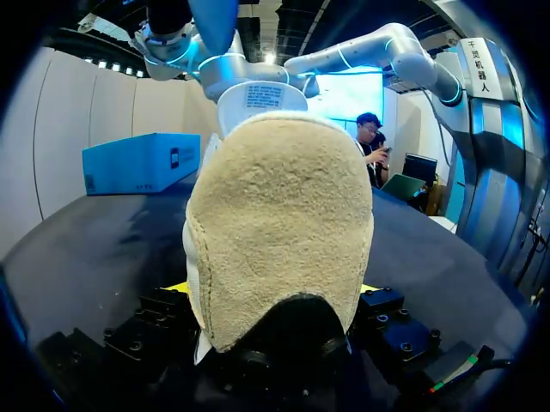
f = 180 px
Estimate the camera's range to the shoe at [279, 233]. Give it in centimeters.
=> 5.4 cm, roughly.
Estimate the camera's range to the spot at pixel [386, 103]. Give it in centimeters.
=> 179.9 cm, roughly.
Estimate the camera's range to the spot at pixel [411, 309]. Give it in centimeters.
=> 10.9 cm, roughly.
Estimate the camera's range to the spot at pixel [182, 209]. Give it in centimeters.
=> 28.8 cm, roughly.
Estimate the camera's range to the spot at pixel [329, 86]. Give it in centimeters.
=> 155.9 cm, roughly.
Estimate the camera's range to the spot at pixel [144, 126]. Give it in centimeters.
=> 184.6 cm, roughly.
